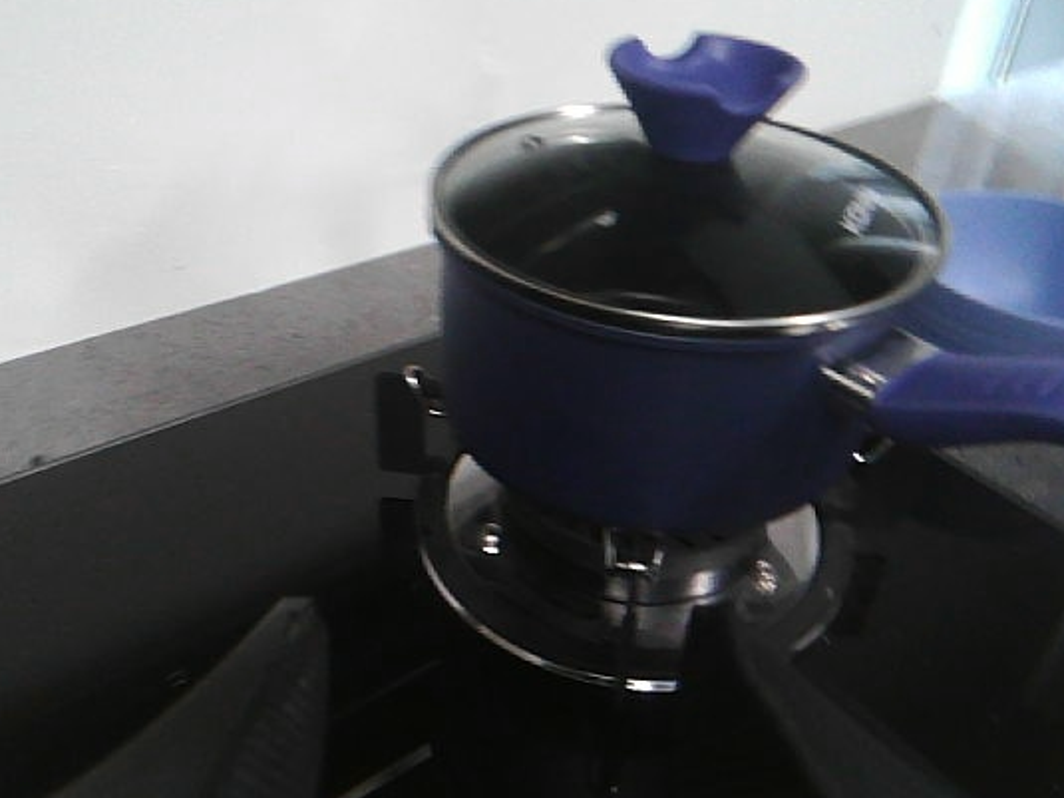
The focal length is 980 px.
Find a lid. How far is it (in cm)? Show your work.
Location: (816, 231)
Edges: (435, 200), (940, 244)
Apparent span = sqrt((940 - 435)^2 + (244 - 200)^2) = 507 px
Physical span ≈ 16.0 cm
Distance from the camera = focal length * physical span / apparent span = 980 * 16.0 / 507 = 30.9 cm
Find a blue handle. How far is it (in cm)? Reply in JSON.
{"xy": [697, 102], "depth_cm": 28.4}
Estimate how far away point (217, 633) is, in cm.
36.1
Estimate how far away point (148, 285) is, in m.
0.521
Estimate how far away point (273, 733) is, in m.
0.092
